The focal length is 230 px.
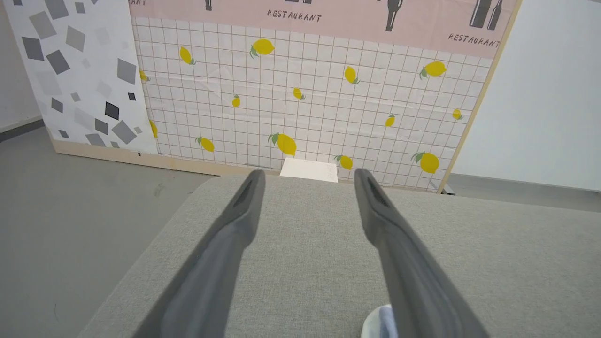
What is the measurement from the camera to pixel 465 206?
1.322 feet

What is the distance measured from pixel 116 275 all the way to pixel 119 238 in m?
0.134

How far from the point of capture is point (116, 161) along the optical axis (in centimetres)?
102.0

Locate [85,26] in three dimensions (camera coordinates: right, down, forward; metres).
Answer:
(-0.727, -0.457, 0.752)

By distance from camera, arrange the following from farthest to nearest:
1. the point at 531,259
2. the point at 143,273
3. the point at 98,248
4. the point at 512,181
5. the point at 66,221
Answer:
the point at 512,181, the point at 66,221, the point at 98,248, the point at 531,259, the point at 143,273

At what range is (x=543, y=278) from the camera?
0.272 meters

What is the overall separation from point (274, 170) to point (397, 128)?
49.7 cm

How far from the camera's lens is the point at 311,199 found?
0.380 m

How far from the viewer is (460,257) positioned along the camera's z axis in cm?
29.3

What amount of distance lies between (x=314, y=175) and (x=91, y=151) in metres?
0.992

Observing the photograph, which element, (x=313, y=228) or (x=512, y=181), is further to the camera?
(x=512, y=181)

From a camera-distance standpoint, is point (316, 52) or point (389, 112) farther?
point (389, 112)

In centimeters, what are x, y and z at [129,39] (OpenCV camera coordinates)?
(-57.2, -40.9, 76.3)

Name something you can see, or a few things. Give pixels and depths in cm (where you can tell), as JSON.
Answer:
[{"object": "garment", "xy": [382, 321]}, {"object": "lemon-patterned grid wall", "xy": [305, 99], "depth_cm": 81.4}]

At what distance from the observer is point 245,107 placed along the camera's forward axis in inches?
33.30

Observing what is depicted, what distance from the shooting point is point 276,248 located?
0.286 m

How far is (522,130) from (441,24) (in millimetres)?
681

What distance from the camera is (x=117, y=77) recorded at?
2.712 feet
